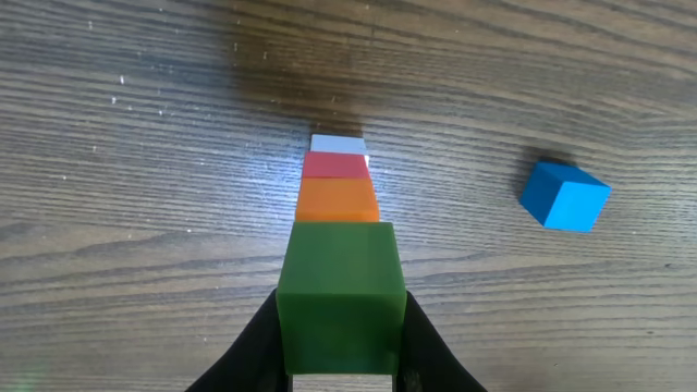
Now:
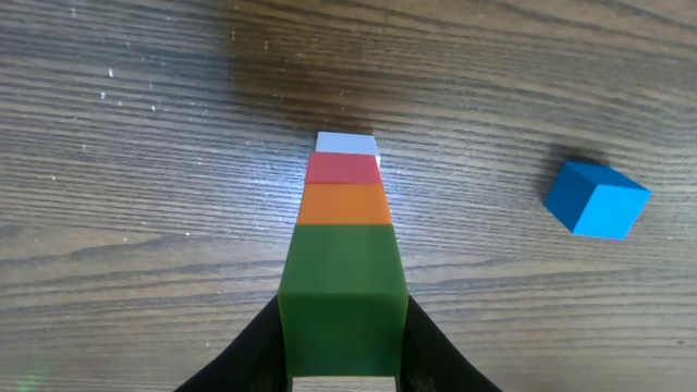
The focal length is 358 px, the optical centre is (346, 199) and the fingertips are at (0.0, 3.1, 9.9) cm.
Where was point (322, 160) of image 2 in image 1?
[317, 159]
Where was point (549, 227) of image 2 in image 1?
[525, 223]
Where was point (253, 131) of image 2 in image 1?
[252, 133]
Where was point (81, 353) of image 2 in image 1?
[81, 349]
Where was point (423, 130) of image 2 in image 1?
[407, 133]
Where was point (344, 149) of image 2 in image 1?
[336, 150]
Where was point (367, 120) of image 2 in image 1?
[357, 124]
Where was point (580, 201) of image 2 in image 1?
[549, 197]
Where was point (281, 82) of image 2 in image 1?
[278, 89]
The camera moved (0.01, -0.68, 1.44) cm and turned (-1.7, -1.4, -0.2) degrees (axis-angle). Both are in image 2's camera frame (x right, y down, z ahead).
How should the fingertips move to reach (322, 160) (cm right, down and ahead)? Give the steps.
Match in image 1: (317, 159)
Lens distortion: small
With the camera's turn undone = (317, 159) rotated by (1.7, 1.4, 0.2) degrees = (326, 148)
Shift in y = 148 - 160 = -12 px
Pixels from centre = 148 - 199 = -51 px
Depth = (focal length * move down - pixels from centre * move ahead) / shift = (358 * (-0.68) - (-51) * 1.44) / (-12) = (-243.44 - (-73.44)) / (-12) = -170 / (-12) = 14.2 cm
Right of the camera = (x - centre x) * depth / focal length = (322 - 346) * 14.2 / 358 = -1.0 cm
Down from the camera = (y - centre y) * depth / focal length = (160 - 199) * 14.2 / 358 = -1.5 cm
Offset = (right, down, depth) - fingertips = (-1.0, -1.5, 14.2) - (0.0, 3.1, 9.9) = (-1.0, -4.6, 4.3) cm
Between the fingers? no
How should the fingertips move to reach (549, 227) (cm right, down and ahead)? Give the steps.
Match in image 1: (525, 223)
Lens distortion: small
With the camera's turn undone = (525, 223) rotated by (1.7, 1.4, 0.2) degrees = (536, 213)
Shift in y = 213 - 227 = -14 px
Pixels from centre = 213 - 199 = 14 px
Depth = (focal length * move down - pixels from centre * move ahead) / shift = (358 * (-0.68) - 14 * 1.44) / (-14) = (-243.44 - 20.16) / (-14) = -263.6 / (-14) = 18.8 cm
Right of the camera = (x - centre x) * depth / focal length = (549 - 346) * 18.8 / 358 = 10.7 cm
Down from the camera = (y - centre y) * depth / focal length = (227 - 199) * 18.8 / 358 = 1.5 cm
Offset = (right, down, depth) - fingertips = (10.7, 1.5, 18.8) - (0.0, 3.1, 9.9) = (10.7, -1.6, 8.9) cm
Between the fingers? no
